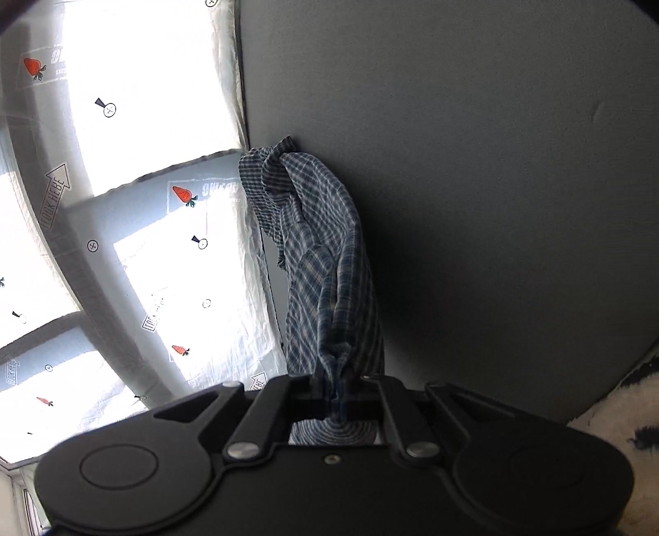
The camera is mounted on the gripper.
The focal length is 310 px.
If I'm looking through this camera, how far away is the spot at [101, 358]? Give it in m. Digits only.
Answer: 0.678
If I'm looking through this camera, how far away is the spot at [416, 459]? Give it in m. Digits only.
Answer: 0.053
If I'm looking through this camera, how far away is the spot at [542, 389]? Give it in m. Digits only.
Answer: 0.189
